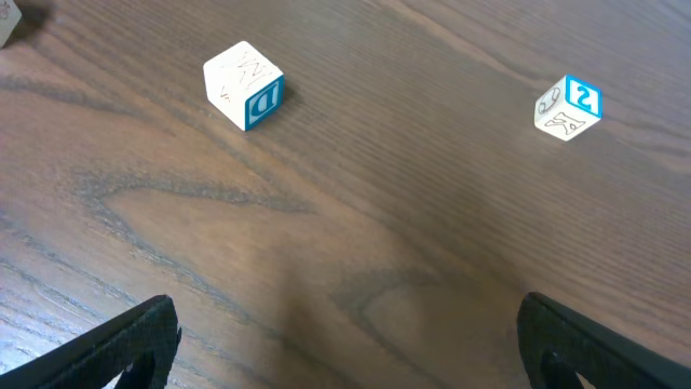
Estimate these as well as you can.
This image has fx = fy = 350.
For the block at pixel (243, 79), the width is 1.7 in.
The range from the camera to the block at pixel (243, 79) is 7.0 in.
